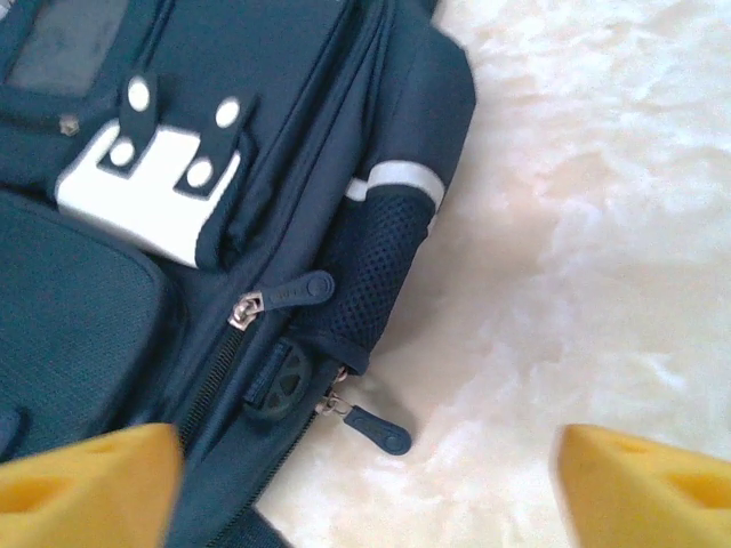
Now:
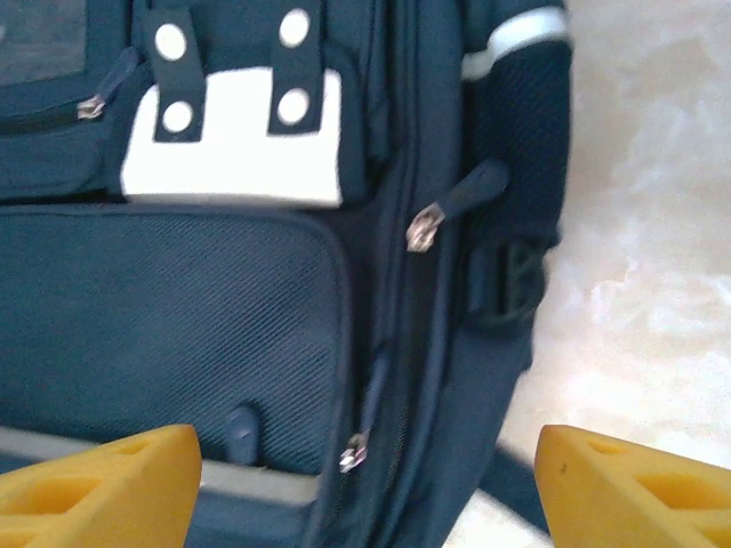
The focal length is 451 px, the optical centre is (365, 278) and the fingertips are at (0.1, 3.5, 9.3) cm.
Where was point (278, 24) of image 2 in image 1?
[217, 104]
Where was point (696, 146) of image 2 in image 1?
[610, 236]
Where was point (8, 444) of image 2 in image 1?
out of view
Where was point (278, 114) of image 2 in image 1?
[187, 176]
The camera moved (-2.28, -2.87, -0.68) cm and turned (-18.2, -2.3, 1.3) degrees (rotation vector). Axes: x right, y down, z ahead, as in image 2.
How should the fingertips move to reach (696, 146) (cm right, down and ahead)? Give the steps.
In image 1: (610, 236)
Lens distortion: small
Without the rotation = (610, 236) rotated by (18.2, 2.3, -1.3) degrees = (655, 72)
Disparity in y = 72 - 146 = -74 px
Pixels from centre = 72 - 278 = -206 px
Depth = (focal length × move down - pixels from centre × move ahead) / disparity = (451 × (-2.87) - (-206) × (-0.68)) / (-74) = (-1294.37 - 140.08) / (-74) = -1434.45 / (-74) = 19.4 cm
Right of the camera ≈ 14.5 cm
Down from the camera ≈ -5.7 cm
Offset = (right, down, depth) - fingertips = (14.5, -5.7, 19.4) - (0.1, 3.5, 9.3) = (14.4, -9.2, 10.1) cm
Between the fingers? no
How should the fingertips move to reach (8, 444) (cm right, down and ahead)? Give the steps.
In image 1: out of view, so can't triangulate
Depth ≈ 19.6 cm
Right of the camera ≈ -15.7 cm
Down from the camera ≈ 7.3 cm
Offset = (right, down, depth) - fingertips = (-15.7, 7.3, 19.6) - (0.1, 3.5, 9.3) = (-15.8, 3.8, 10.3) cm
Between the fingers? no
